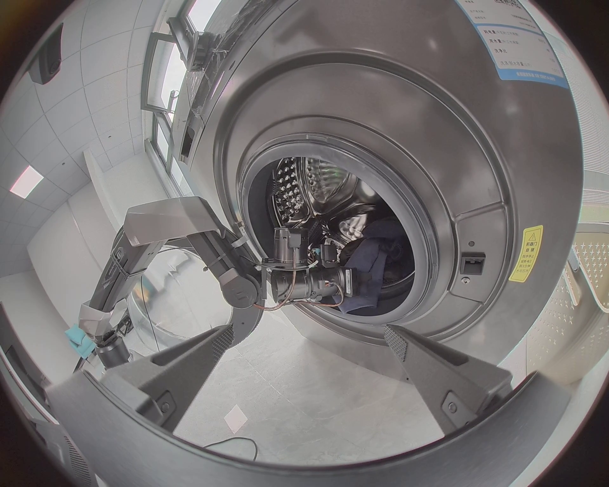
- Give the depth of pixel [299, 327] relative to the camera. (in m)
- ~0.559 m
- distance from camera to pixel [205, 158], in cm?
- ~25.7 cm
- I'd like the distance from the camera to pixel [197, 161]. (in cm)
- ~28.3 cm
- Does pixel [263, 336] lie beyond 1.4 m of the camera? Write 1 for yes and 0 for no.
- 0
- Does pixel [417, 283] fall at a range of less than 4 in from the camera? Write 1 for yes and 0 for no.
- 0
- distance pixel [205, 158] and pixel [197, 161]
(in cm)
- ~4.9 cm
